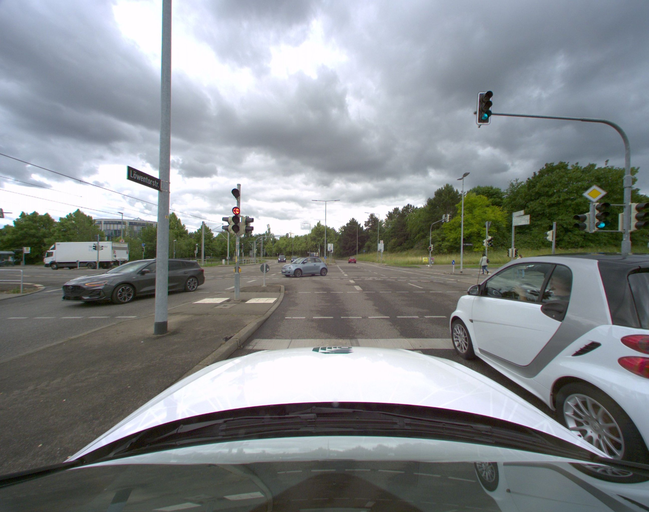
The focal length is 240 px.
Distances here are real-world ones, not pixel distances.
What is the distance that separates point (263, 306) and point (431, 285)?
848cm

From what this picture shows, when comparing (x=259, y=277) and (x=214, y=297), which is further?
(x=259, y=277)

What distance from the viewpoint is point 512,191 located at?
52308mm

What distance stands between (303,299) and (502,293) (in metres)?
6.38

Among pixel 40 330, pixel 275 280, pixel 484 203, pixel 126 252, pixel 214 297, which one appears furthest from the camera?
pixel 484 203

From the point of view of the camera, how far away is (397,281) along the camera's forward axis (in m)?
14.4

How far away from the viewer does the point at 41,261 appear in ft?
178

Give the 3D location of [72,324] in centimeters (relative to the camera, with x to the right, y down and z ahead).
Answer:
(-585, 158, 553)

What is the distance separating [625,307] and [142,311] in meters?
9.07

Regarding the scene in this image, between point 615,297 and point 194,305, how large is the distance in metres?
8.37

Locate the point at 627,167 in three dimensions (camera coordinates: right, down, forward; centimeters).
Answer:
(979, -284, 798)

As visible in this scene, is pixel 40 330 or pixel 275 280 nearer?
pixel 40 330

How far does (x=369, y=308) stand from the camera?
6.98 meters

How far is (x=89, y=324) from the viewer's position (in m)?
5.47

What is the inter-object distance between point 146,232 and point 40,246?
20970 millimetres

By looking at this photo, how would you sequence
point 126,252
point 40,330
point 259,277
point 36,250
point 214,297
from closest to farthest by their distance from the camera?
1. point 40,330
2. point 214,297
3. point 259,277
4. point 126,252
5. point 36,250

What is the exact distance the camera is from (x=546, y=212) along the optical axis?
43.4 metres

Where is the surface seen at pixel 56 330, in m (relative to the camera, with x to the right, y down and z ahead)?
(-5.76, 1.58, 5.13)

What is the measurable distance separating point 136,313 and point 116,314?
448 millimetres

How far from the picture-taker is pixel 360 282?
45.1 feet

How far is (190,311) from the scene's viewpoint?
6679mm

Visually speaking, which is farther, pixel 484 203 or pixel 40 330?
pixel 484 203

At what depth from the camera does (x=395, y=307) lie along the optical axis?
719 cm
